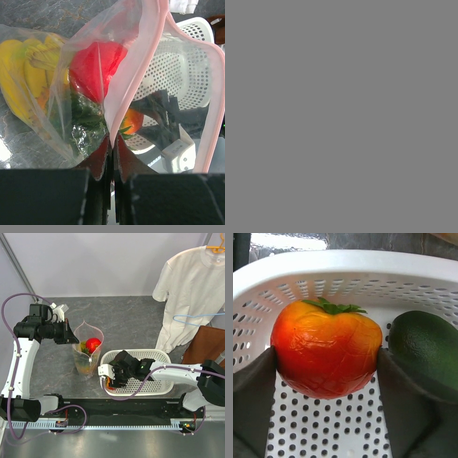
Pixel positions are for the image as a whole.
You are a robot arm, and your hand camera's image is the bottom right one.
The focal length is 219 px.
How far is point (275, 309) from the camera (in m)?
0.186
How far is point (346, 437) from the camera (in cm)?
21.7
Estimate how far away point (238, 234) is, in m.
0.192
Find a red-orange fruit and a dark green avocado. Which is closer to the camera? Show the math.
Red-orange fruit: pixel (321, 337), depth ≈ 12.4 cm
Dark green avocado: pixel (429, 349), depth ≈ 16.1 cm
Comparison: 12.4 < 16.1
Closer: red-orange fruit
